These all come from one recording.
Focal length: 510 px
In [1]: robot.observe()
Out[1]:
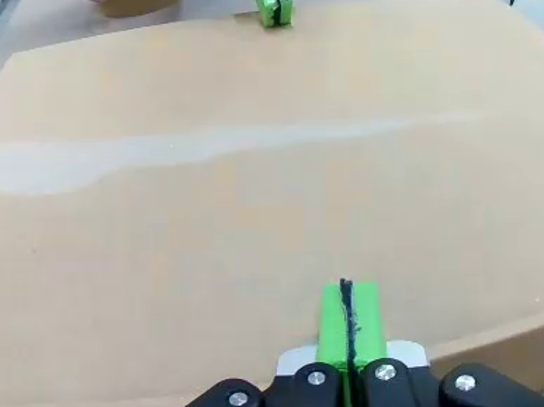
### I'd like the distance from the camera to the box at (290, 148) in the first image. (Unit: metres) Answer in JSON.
{"answer_m": 0.205}

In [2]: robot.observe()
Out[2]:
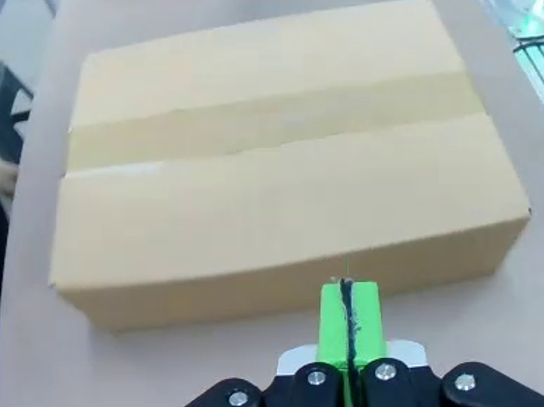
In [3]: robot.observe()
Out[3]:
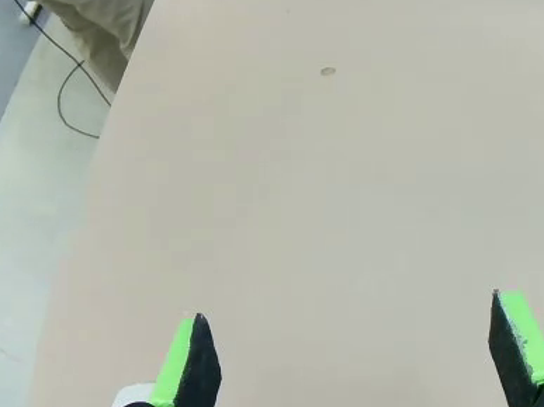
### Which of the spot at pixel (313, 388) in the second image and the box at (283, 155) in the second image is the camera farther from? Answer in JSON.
{"answer": "box at (283, 155) in the second image"}

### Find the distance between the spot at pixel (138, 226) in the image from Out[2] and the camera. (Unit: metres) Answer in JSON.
{"answer_m": 0.365}

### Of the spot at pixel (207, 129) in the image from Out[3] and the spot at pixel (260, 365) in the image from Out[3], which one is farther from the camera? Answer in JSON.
{"answer": "spot at pixel (207, 129) in the image from Out[3]"}

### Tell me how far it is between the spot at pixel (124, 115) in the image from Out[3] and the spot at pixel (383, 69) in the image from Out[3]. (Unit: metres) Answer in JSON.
{"answer_m": 0.297}

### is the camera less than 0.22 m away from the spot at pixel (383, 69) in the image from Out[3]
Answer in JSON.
{"answer": false}

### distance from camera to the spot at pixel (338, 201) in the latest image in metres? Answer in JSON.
{"answer_m": 0.494}

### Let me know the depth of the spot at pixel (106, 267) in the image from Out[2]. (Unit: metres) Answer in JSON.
{"answer_m": 0.352}

